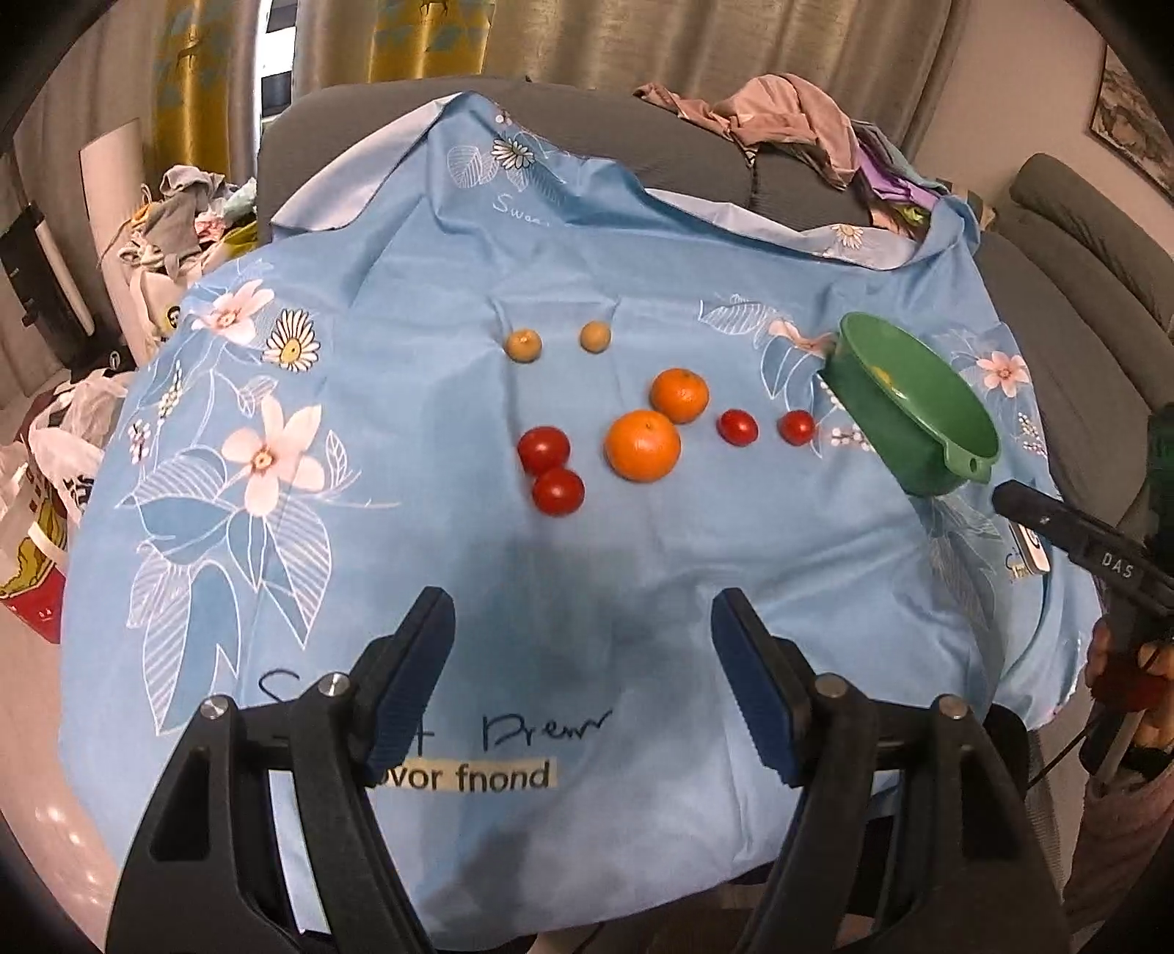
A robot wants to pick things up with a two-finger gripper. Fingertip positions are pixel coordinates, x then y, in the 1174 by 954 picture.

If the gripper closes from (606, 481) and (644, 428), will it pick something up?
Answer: Yes

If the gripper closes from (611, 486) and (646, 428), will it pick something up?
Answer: Yes

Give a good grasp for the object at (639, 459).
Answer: [[588, 440], [688, 478]]

